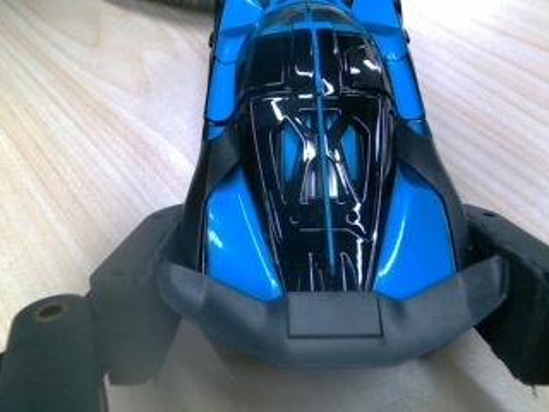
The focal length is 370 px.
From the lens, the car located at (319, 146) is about 0.080 m away.
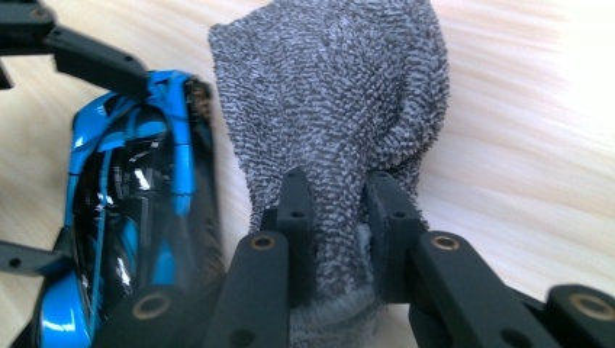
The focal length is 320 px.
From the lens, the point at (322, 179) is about 0.085 m away.
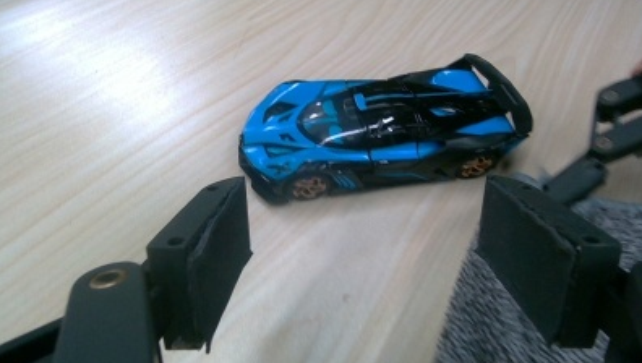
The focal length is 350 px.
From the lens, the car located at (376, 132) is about 0.176 m away.
